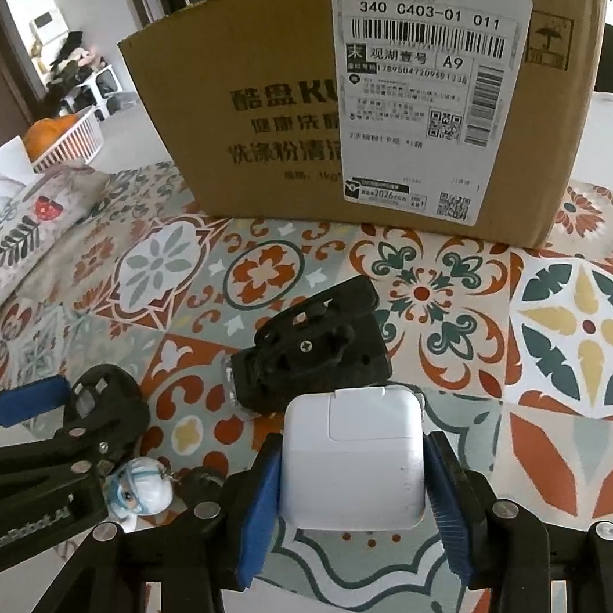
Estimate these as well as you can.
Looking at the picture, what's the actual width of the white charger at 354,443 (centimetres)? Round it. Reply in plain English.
Edge to edge, the white charger at 354,443 spans 4cm.

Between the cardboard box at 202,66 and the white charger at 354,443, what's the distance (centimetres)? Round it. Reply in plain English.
The Euclidean distance from the cardboard box at 202,66 to the white charger at 354,443 measures 18cm.

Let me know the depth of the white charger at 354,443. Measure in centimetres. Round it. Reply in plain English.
The white charger at 354,443 lies at roughly 10cm from the camera.

